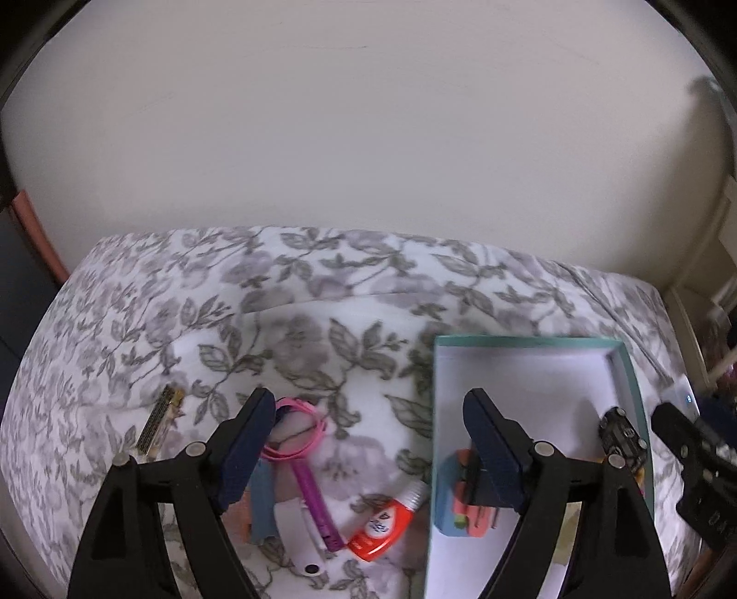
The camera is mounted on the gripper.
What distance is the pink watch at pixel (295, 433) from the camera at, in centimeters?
Around 21.8 cm.

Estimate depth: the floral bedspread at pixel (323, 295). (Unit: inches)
Estimated at 12.1 in.

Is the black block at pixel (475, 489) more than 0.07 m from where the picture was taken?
Yes.

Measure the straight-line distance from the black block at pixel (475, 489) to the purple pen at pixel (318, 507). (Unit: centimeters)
roughly 11.2 cm

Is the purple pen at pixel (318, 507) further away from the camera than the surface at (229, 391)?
No.

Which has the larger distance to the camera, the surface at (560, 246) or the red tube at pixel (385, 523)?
Looks like the surface at (560, 246).

